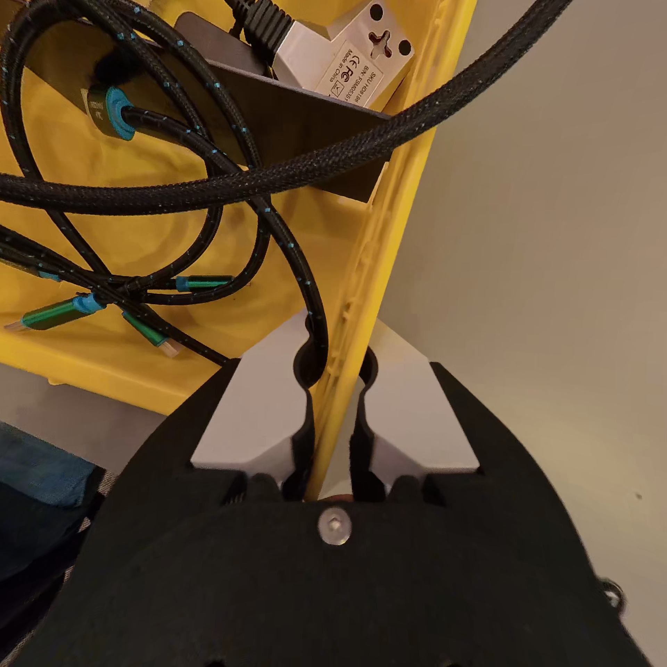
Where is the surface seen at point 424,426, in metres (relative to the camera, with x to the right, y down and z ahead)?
(0.023, 0.024, 0.072)

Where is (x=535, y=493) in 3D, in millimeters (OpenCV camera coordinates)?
(42, 33, 59)

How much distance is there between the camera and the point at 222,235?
0.583 feet

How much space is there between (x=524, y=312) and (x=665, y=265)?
93 mm

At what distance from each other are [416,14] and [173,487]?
0.240 meters

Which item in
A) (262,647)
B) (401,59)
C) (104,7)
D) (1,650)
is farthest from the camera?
(1,650)

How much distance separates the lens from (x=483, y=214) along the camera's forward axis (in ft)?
0.600

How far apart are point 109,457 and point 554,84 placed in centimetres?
38.8

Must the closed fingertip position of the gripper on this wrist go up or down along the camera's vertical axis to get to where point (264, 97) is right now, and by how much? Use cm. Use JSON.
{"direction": "up", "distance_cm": 8.1}

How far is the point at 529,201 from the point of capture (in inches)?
7.15

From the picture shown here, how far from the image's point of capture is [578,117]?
0.587ft

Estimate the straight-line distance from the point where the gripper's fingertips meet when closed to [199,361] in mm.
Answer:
95

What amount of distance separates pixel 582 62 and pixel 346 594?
0.969 ft

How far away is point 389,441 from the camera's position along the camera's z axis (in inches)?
2.69

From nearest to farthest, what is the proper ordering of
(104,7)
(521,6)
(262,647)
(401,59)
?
(262,647) < (104,7) < (401,59) < (521,6)

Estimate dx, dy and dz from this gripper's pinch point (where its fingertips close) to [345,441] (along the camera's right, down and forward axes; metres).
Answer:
(0.008, 0.089, 0.040)

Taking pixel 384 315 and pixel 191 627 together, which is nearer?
pixel 191 627

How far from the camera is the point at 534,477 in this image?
6.1 cm

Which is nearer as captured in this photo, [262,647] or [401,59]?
[262,647]

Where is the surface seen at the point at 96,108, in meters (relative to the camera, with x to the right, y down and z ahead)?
(-0.102, -0.096, 0.120)

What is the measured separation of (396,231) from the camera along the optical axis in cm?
8.8

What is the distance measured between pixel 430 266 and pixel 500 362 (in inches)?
3.10

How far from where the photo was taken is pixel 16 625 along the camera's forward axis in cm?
38.4

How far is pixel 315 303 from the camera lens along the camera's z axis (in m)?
0.107

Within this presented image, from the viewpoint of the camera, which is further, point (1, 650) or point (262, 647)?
point (1, 650)

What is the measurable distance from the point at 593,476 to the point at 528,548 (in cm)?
20.2

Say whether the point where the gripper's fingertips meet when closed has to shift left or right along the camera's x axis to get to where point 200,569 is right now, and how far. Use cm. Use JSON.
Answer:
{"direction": "left", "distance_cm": 2.2}
